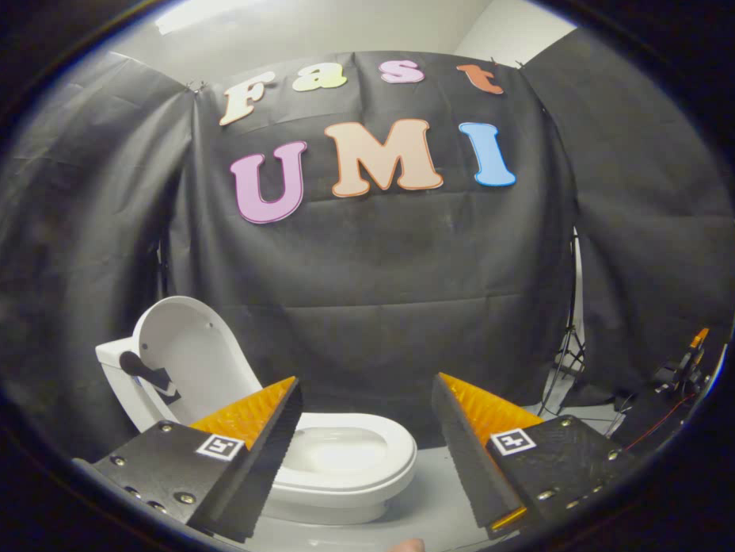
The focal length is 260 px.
Compare the depth of point x=305, y=377 and point x=375, y=421; which is closer to the camera? Answer: Point x=375, y=421
I'm trying to figure out if point x=314, y=99 or the light-stand tripod at x=568, y=351 is closer to the camera. Which? Answer: Point x=314, y=99
How far away from the viewer does the white toilet at x=338, y=462 sit in millimeters? Answer: Roughly 479 millimeters
please estimate depth for point x=272, y=304
(in millimeters) Answer: Roughly 822 millimeters
What's the camera's distance to point x=560, y=148 in millimeters? Answer: Roughly 757 millimeters
